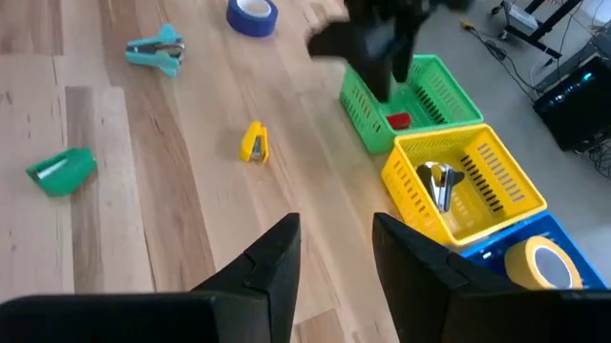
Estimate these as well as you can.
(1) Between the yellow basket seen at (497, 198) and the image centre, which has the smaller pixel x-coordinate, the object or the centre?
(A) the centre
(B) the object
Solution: A
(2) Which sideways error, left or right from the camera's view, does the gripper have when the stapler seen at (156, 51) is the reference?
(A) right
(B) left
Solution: A
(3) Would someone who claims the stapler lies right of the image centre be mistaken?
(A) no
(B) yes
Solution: B
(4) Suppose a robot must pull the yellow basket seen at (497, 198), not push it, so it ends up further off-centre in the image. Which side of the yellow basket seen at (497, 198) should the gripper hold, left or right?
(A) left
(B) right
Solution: B
